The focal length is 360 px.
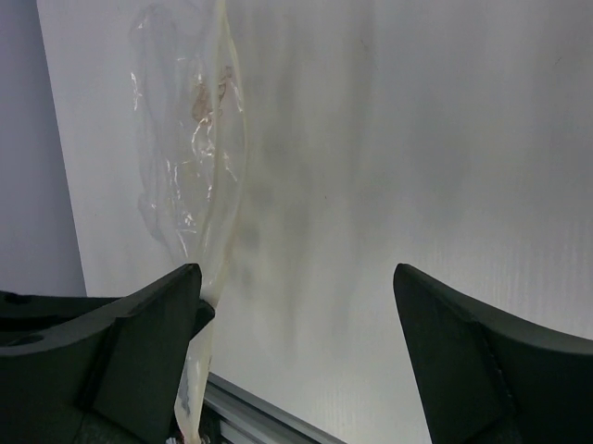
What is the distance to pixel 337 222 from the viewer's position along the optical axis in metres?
0.275

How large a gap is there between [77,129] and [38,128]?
0.382ft

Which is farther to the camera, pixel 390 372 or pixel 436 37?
pixel 390 372

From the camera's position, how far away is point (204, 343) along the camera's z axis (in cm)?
19.7

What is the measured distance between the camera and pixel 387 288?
258 millimetres

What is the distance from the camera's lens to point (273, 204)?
12.33 inches

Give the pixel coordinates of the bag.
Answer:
(195, 139)

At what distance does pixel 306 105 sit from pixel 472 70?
11.7 cm

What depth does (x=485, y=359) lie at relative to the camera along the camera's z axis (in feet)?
0.257

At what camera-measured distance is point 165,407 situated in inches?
4.46

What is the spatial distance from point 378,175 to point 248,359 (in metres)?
0.242

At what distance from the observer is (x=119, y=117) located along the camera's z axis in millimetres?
456

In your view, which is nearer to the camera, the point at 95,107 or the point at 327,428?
the point at 327,428

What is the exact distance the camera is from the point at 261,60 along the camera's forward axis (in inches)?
11.53

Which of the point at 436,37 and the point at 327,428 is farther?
the point at 327,428

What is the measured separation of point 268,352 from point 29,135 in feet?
1.814

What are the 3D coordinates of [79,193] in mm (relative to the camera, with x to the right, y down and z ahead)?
(-360, -53, 586)

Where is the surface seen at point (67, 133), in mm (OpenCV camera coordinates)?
(-373, -148, 574)
